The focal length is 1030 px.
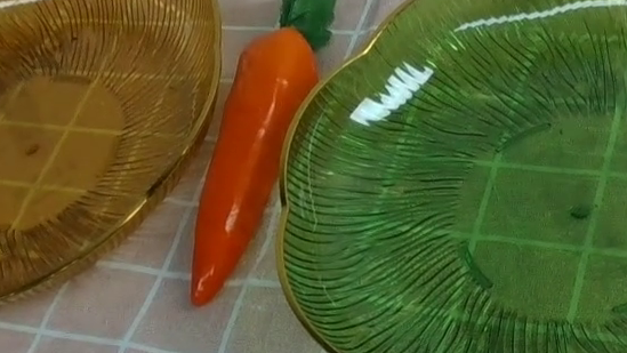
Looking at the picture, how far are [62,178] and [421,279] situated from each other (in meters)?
0.212

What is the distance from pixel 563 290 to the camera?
419 millimetres

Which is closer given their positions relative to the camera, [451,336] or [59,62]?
[451,336]

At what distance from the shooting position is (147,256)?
19.57 inches

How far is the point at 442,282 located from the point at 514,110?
0.316ft

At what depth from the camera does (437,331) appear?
0.423m

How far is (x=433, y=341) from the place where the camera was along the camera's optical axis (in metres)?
0.419

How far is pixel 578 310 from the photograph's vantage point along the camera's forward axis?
0.411 m

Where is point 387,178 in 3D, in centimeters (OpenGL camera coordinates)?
(3.4, -0.1, -47.3)

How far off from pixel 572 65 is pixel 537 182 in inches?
2.54

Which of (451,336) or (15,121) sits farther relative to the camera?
(15,121)

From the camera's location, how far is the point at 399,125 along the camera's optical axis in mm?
482

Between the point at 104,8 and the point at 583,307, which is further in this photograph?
the point at 104,8

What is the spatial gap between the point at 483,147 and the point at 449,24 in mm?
61

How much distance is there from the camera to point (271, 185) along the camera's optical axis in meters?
0.483

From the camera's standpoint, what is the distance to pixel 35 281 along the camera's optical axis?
19.08 inches

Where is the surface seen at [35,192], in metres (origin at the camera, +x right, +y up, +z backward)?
(-0.145, -0.009, -0.547)

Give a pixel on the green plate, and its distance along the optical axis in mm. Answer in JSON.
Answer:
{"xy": [595, 199], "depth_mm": 440}
